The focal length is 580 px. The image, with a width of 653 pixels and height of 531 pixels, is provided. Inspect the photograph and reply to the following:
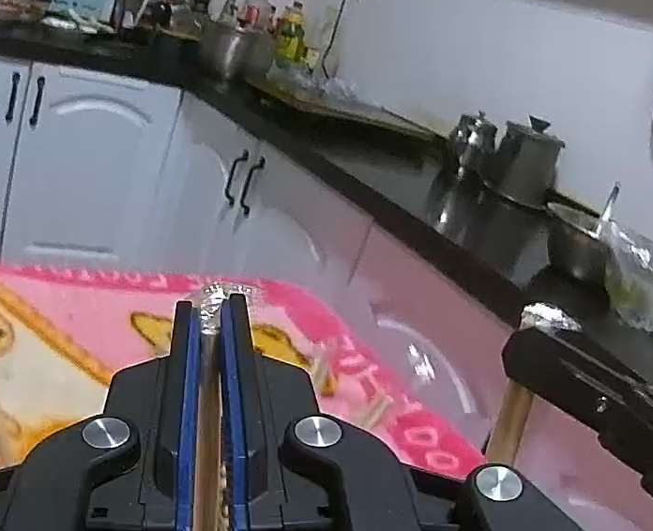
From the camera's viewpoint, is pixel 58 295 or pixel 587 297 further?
pixel 587 297

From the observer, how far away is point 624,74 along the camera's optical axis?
1059 mm

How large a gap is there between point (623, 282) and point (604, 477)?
230mm

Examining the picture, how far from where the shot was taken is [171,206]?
1.458 metres

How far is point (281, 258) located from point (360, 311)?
236 mm

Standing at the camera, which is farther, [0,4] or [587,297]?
[0,4]

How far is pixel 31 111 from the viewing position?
1.242m

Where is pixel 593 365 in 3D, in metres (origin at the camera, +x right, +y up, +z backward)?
(0.089, -0.034, -0.174)

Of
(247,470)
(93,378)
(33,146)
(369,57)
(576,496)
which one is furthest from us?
(369,57)

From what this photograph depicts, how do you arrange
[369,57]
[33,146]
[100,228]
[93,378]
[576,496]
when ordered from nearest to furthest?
[93,378] → [576,496] → [33,146] → [100,228] → [369,57]

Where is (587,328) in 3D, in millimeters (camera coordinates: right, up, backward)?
(282, -74, -573)

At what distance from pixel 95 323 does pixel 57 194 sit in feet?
3.102

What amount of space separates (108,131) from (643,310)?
1.266 m

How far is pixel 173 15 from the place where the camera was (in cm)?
170.8

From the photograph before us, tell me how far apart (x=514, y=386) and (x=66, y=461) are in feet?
0.508

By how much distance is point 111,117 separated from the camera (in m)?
1.360

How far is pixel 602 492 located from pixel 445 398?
0.254 m

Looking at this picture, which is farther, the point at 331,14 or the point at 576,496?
the point at 331,14

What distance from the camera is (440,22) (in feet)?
4.833

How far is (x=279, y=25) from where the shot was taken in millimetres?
1786

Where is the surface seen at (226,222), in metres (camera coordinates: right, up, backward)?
(-0.214, 0.092, -1.231)

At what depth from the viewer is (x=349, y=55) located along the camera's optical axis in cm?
176.6

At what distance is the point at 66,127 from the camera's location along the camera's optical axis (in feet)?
4.293
